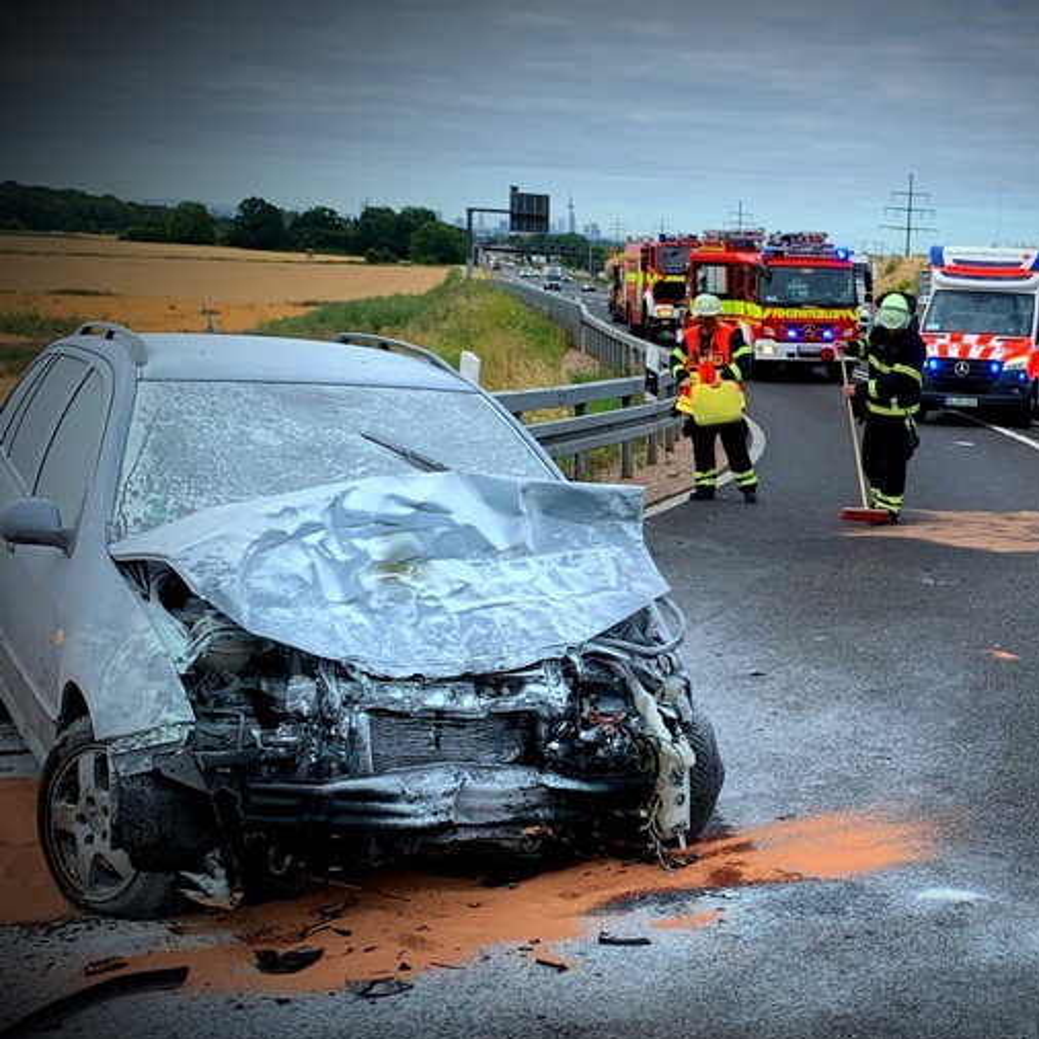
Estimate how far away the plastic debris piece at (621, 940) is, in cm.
478.9
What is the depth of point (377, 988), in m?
4.41
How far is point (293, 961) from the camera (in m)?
4.57
